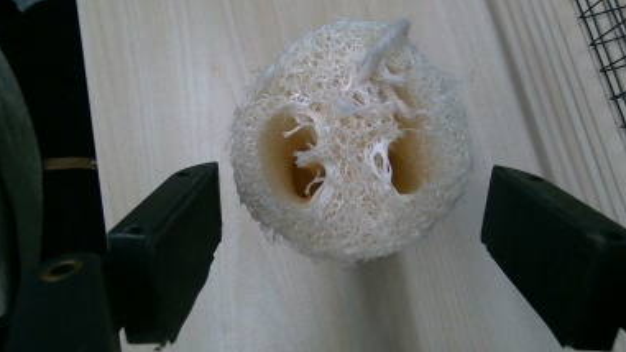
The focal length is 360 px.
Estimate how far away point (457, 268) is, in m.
0.157
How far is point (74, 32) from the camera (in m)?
0.305
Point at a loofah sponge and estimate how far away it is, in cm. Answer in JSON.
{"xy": [350, 138], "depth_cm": 9.0}
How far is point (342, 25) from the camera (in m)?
0.099
